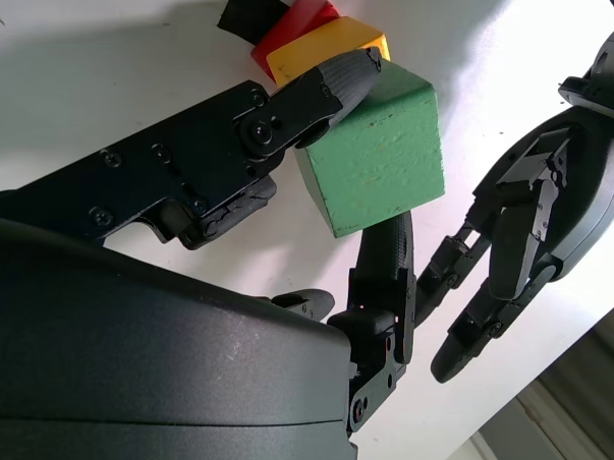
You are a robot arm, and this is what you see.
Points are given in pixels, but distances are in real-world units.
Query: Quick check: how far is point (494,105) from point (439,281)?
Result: 15.5 centimetres.
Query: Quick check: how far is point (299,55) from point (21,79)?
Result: 15.9 centimetres.
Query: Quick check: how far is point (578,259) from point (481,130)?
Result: 14.6 centimetres.
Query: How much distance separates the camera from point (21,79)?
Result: 22.5 centimetres.
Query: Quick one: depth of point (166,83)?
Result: 24.8 centimetres.
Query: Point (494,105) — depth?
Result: 32.9 centimetres.
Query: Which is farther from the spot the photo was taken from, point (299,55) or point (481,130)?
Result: Point (481,130).
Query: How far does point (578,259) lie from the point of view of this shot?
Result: 23.7 centimetres.
